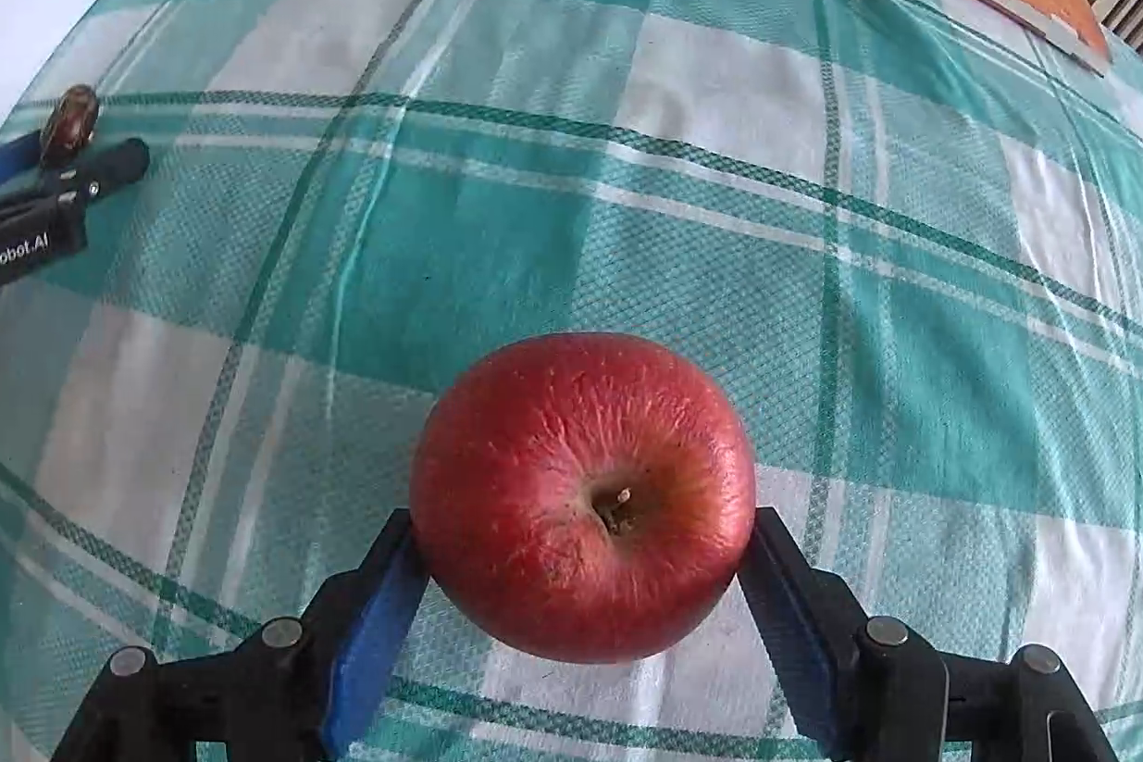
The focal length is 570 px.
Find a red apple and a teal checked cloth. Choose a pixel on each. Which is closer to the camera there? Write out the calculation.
Red apple: pixel (584, 484), depth ≈ 9.1 cm
Teal checked cloth: pixel (461, 95), depth ≈ 18.2 cm
Compare the depths: 9.1 < 18.2
Closer: red apple
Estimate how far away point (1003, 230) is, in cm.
18.0
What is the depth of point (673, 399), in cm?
9.9
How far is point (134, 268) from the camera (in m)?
0.157
